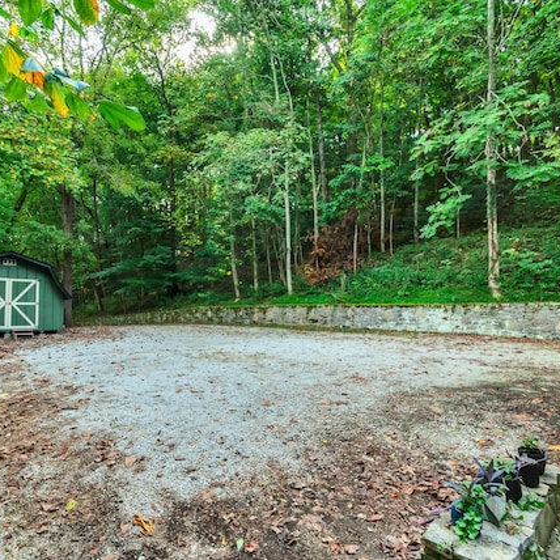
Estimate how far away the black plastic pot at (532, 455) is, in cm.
198.8
